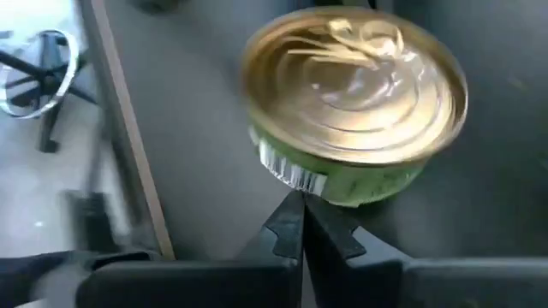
[INFO] depth at point <98, 45> (cm): 23.8
[INFO] depth at point <366, 76> (cm): 11.0
[INFO] depth at point <223, 239> (cm): 16.7
[INFO] depth at point <442, 94> (cm): 10.6
[INFO] depth at point <417, 272> (cm): 3.4
[INFO] depth at point <390, 171> (cm): 10.1
[INFO] real distance point <417, 272> to point <146, 56> (cm): 24.3
[INFO] Euclidean distance point <390, 171> to point <98, 45> (cm): 25.9
